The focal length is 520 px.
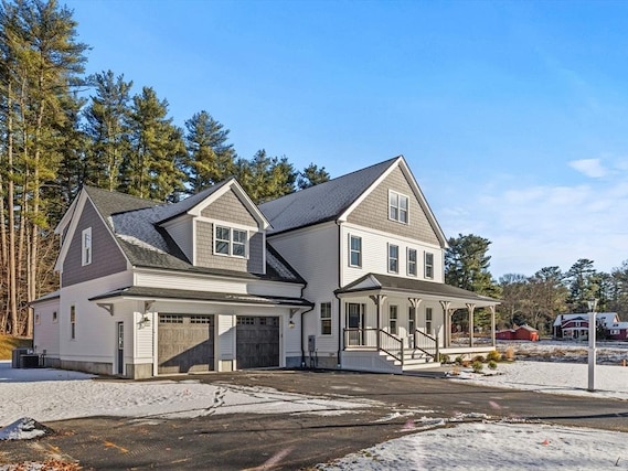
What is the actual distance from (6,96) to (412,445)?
3411 centimetres

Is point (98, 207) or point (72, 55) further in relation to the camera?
point (72, 55)

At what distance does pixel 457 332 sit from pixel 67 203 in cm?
4695

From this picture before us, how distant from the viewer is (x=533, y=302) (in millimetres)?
73332

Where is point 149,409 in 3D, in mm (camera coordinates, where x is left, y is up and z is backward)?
(3439, -3646, -10850)

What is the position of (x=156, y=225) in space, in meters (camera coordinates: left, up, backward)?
(6.61, 0.42, -21.74)

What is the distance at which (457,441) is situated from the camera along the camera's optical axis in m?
7.50

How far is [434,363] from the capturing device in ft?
73.1

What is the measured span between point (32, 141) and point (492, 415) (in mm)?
31617

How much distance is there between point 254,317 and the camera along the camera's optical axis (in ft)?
70.8

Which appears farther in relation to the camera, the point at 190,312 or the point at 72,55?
the point at 72,55

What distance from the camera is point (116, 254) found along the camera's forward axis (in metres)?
19.1

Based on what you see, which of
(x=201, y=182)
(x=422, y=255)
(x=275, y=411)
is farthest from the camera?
(x=201, y=182)

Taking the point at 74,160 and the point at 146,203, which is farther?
the point at 74,160

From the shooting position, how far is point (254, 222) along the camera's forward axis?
22.8m

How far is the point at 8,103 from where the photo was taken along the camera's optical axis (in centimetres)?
3201

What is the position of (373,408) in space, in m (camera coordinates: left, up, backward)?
(-1.25, -3.65, -11.04)

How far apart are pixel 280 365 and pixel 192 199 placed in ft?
26.4

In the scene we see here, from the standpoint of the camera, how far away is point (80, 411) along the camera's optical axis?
10.7 m

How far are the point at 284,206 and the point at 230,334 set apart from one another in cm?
995

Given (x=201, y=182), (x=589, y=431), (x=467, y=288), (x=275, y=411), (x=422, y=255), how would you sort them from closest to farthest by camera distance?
1. (x=589, y=431)
2. (x=275, y=411)
3. (x=422, y=255)
4. (x=201, y=182)
5. (x=467, y=288)

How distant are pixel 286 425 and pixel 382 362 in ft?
40.2

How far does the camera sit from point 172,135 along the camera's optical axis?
4600 centimetres
